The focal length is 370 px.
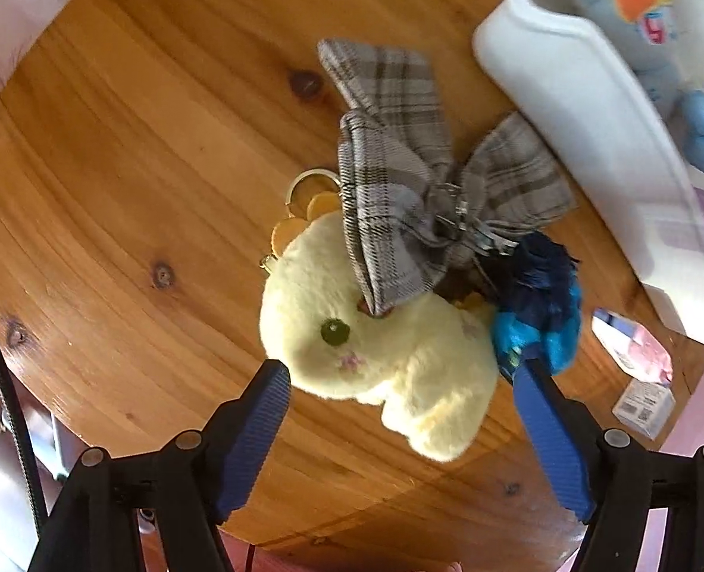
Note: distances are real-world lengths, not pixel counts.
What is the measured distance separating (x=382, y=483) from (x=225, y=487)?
185 mm

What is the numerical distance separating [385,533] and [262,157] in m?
0.266

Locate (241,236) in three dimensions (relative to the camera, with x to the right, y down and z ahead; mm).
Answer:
(-45, -20, 143)

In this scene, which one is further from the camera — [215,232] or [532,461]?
[532,461]

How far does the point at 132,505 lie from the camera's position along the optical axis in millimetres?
63

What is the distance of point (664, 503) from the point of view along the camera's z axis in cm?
5.0

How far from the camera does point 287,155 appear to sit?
14.6 centimetres

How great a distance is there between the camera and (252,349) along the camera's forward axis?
0.510 ft

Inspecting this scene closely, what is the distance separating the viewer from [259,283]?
0.152 meters

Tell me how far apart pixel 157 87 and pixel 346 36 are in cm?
9.1

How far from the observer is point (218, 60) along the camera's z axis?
0.390 feet

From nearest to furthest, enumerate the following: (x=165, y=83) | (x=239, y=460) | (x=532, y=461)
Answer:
(x=239, y=460)
(x=165, y=83)
(x=532, y=461)

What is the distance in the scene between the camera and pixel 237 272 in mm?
145

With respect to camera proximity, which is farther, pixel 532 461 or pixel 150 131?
pixel 532 461

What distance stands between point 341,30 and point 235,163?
8.4 cm

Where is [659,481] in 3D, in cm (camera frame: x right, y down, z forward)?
(6.7, 4.6, 5.1)

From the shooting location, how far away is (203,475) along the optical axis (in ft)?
0.225
